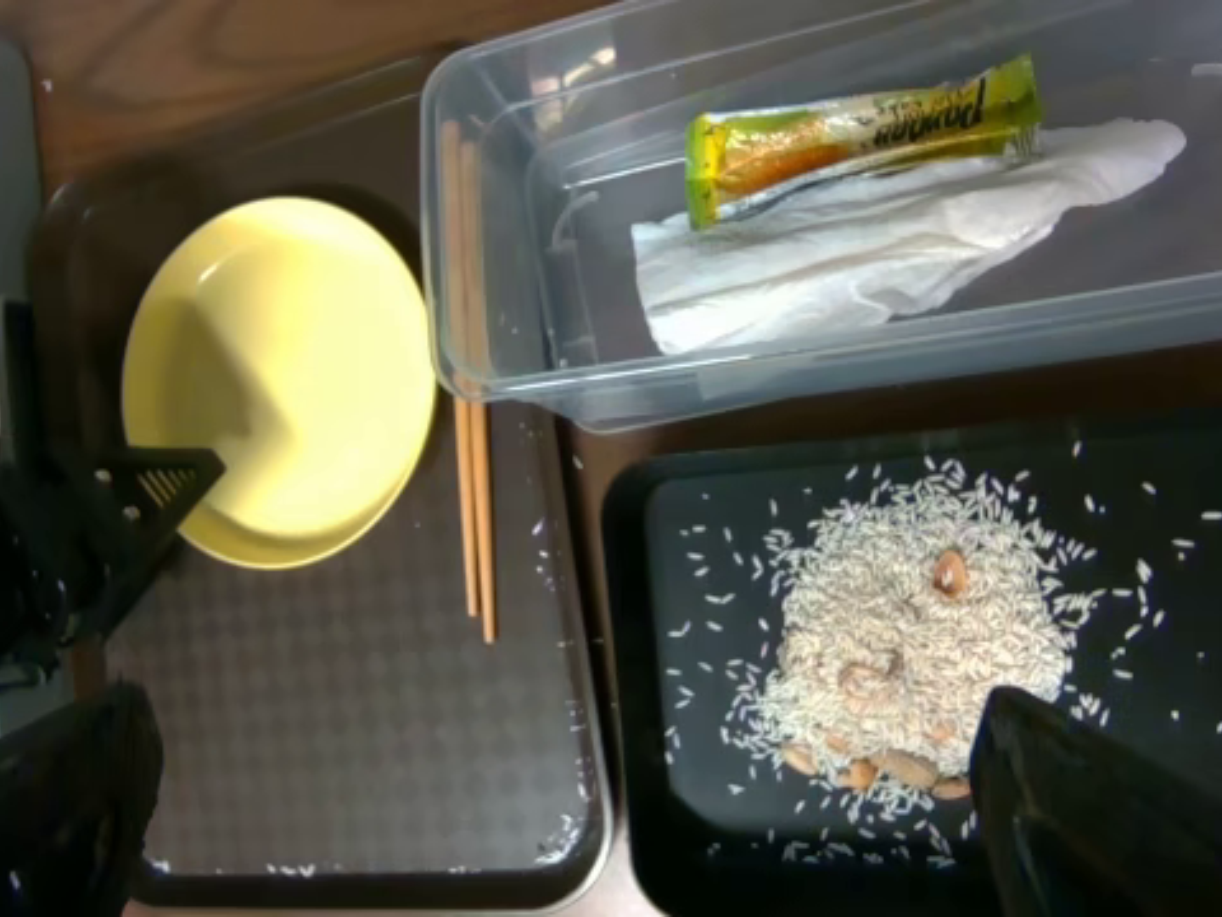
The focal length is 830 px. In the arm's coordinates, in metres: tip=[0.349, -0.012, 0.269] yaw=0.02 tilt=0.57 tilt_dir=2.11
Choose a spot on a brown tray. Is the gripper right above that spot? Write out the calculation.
Brown tray: at (357, 739)
Spot straight below the gripper: (751, 574)
Error right in the picture ≈ -0.192 m
Error up in the picture ≈ -0.087 m
Picture right, in the arm's axes = (cos(yaw), sin(yaw)) = (cos(0.02), sin(0.02)) = (1.000, 0.020)
Picture up, in the arm's axes = (-sin(yaw), cos(yaw)) = (-0.020, 1.000)
Move = error right · picture right + error up · picture up = -0.192 · (1.000, 0.020) + (-0.087) · (-0.020, 1.000) = (-0.190, -0.091) m
Goal = tip + move = (0.349, -0.012) + (-0.190, -0.091) = (0.159, -0.103) m
Distance to move = √((-0.190)² + (-0.091)²) = 0.211 m
Lined up (within 0.02 m)? 0.211 ≥ 0.02, so no
